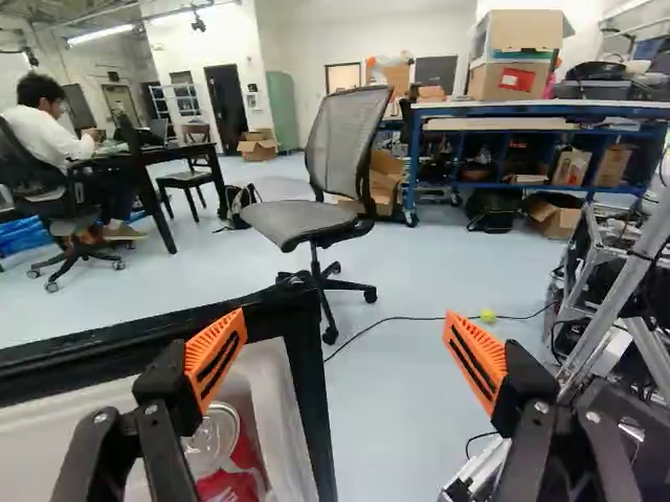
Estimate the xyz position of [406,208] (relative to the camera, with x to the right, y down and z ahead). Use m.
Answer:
(0.591, -0.511, 2.411)

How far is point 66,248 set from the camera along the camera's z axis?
1956 mm

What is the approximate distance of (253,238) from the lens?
2.260m

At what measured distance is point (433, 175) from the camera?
2320 millimetres

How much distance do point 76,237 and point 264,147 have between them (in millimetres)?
5056

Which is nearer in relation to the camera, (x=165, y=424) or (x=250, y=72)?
(x=165, y=424)

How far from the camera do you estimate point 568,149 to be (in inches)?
74.53

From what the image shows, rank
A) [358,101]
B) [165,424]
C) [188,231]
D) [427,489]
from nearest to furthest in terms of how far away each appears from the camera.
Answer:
[165,424] → [427,489] → [358,101] → [188,231]

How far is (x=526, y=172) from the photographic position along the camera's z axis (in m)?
2.102

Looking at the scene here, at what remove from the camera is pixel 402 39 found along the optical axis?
549.7 centimetres

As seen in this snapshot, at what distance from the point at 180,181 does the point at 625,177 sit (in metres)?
3.898

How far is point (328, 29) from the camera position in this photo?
565.5cm

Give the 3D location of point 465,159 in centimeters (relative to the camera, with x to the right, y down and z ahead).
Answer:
(109.8, -93.7, 227.8)

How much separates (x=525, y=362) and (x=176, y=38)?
859.9cm

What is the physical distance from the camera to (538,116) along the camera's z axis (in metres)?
1.844

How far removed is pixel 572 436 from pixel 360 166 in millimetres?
1039

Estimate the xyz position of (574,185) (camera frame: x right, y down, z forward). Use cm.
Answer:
(183.2, -61.0, 196.4)

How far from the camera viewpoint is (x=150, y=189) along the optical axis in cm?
178.7

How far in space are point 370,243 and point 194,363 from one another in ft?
6.626

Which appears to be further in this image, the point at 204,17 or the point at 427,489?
the point at 204,17

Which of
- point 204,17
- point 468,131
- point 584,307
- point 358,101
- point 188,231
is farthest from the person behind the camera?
point 204,17

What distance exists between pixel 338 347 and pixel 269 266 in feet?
3.060

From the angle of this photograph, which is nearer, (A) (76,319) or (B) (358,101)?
(B) (358,101)
